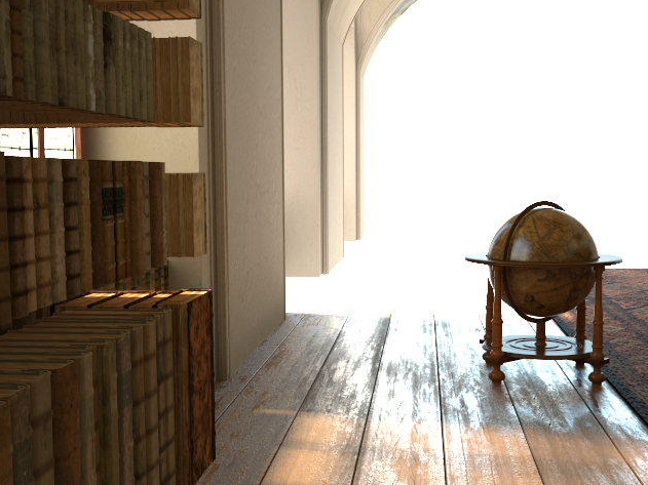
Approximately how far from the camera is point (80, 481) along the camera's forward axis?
1981 mm

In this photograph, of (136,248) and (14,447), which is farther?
(136,248)

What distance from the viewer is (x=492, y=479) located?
4968mm

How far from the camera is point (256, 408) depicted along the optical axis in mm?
6507

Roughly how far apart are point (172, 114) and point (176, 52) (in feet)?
0.61

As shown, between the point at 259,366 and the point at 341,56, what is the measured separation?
10969 mm

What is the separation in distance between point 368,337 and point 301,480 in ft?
14.4

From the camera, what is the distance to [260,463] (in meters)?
5.25

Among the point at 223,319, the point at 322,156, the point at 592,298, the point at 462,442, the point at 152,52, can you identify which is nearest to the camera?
the point at 152,52

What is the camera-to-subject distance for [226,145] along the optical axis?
24.2ft

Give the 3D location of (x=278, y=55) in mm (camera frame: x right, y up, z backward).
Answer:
(-500, 2066, -10123)

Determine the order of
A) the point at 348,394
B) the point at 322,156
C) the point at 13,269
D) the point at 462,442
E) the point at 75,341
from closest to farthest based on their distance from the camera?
the point at 13,269 → the point at 75,341 → the point at 462,442 → the point at 348,394 → the point at 322,156

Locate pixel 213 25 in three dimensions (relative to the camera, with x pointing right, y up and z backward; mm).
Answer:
(-875, 1717, -7232)

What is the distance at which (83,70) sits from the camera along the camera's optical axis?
2171 millimetres

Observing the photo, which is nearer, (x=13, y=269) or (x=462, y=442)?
(x=13, y=269)

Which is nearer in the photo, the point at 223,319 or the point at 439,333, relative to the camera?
the point at 223,319

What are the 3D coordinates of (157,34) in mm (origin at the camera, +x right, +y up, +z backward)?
(-1248, 1563, -6875)

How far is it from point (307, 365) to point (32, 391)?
6260mm

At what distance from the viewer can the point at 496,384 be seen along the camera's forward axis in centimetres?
722

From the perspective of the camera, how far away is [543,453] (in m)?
5.40

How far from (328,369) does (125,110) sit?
5.57 metres

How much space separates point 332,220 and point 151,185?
13522mm

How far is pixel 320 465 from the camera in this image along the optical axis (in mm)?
5223
